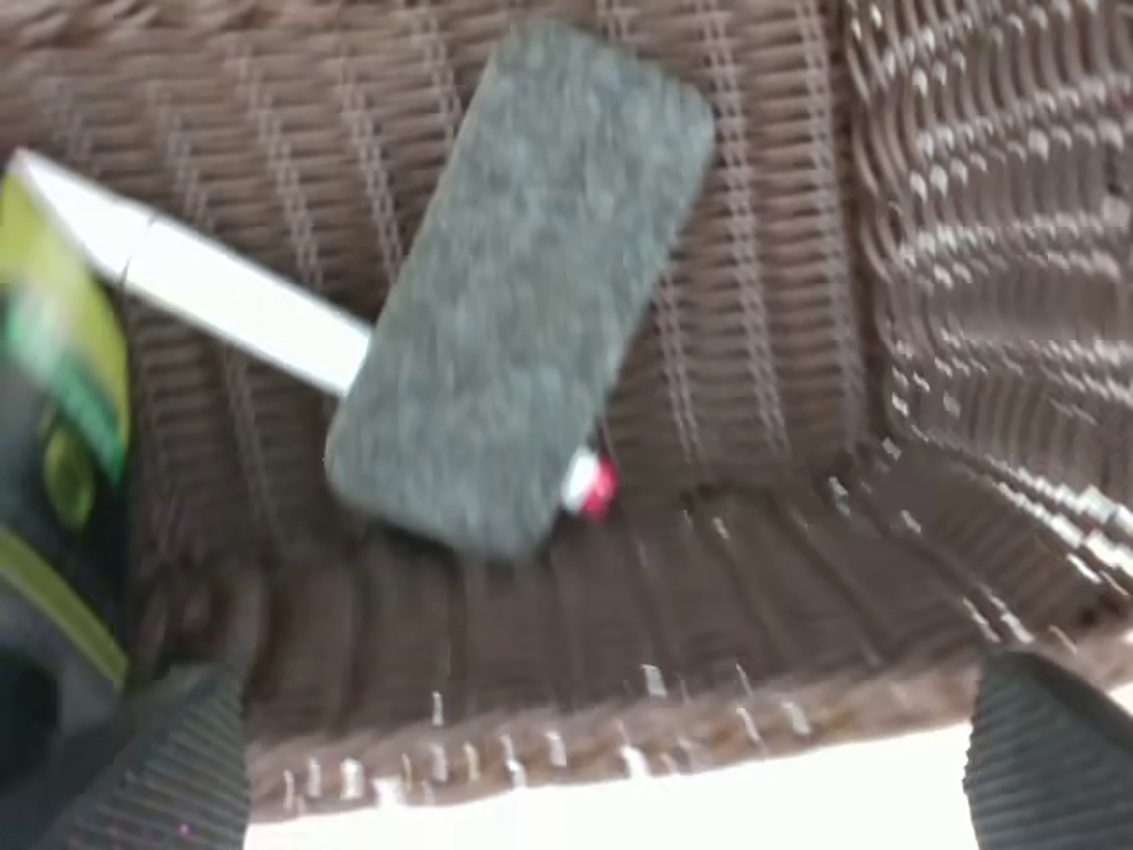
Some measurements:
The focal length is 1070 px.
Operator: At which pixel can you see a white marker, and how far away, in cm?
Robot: [232, 293], 23 cm
